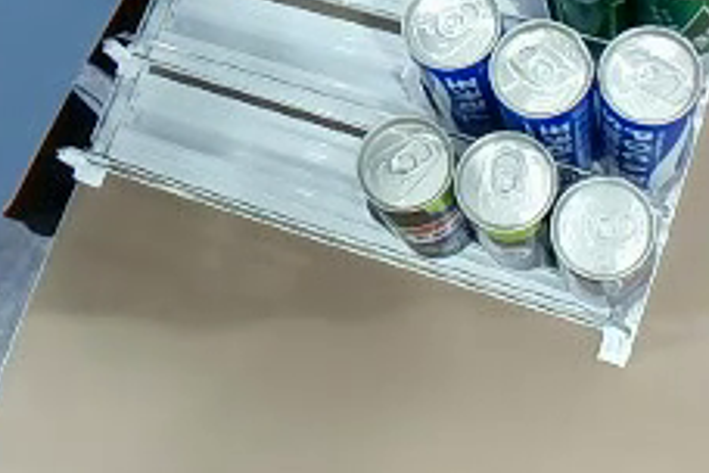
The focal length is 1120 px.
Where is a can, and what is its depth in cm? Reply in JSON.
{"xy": [408, 154], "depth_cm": 56.7}
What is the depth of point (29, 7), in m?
0.436
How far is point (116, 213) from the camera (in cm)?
71.9
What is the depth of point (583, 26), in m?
0.629
